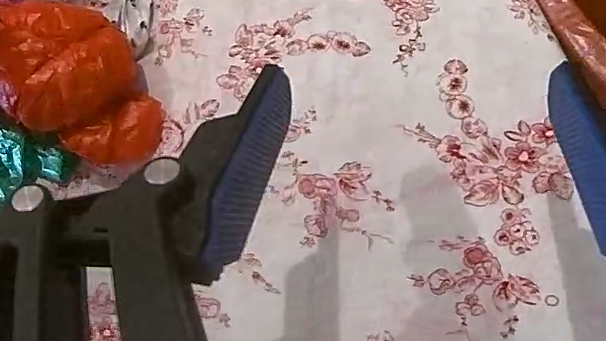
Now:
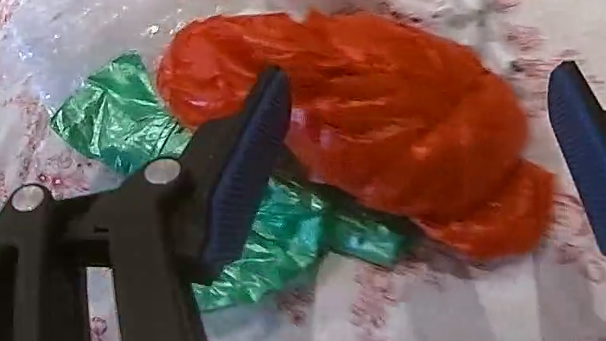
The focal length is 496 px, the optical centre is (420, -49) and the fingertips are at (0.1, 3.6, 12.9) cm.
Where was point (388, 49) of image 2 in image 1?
[35, 19]
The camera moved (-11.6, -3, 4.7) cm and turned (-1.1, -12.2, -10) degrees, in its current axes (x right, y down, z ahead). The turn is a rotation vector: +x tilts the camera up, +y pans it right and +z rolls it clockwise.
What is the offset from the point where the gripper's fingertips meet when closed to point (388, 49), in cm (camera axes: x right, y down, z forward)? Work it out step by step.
In image 1: (35, 19)
Lens distortion: too large to triangulate
Depth by eye ≈ 13.8 cm
Right of the camera = (x - centre x) · depth / focal length = (388 - 420) · 13.8 / 496 = -0.9 cm
Down from the camera = (y - centre y) · depth / focal length = (49 - (-49)) · 13.8 / 496 = 2.7 cm
Offset = (right, down, depth) - fingertips = (-0.9, 2.7, 13.8) - (0.1, 3.6, 12.9) = (-1.0, -0.9, 0.9) cm
Between the fingers? maybe
